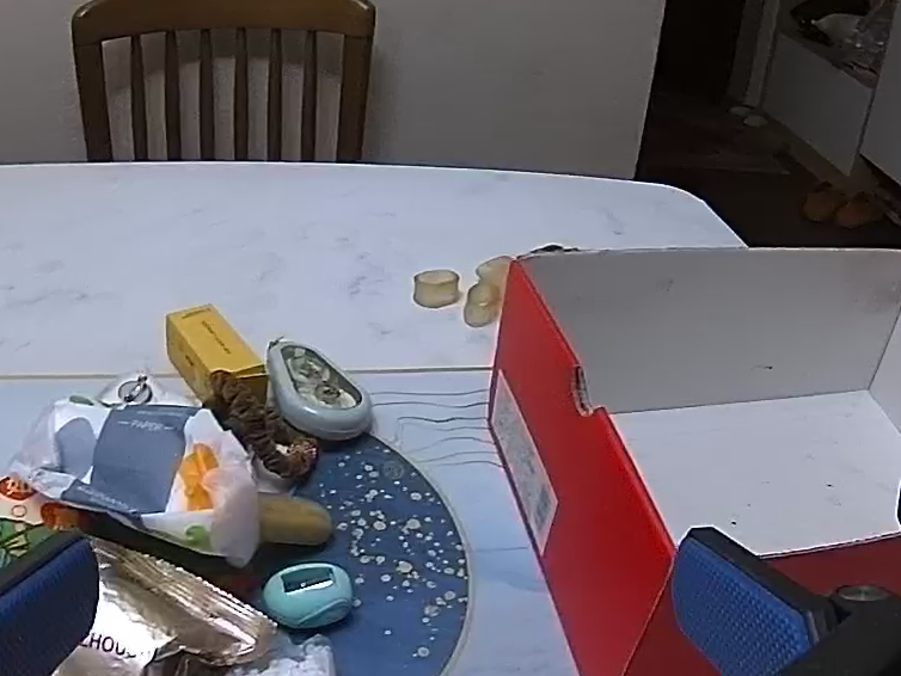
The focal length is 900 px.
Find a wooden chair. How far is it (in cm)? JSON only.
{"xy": [225, 68], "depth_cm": 135.8}
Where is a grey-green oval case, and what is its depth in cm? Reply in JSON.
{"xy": [320, 393], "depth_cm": 49.6}
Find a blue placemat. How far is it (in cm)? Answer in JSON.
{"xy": [410, 546], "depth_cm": 43.4}
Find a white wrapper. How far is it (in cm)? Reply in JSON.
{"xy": [141, 474], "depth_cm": 37.7}
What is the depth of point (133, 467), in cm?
38.0
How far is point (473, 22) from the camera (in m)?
1.418
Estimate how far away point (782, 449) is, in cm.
50.5
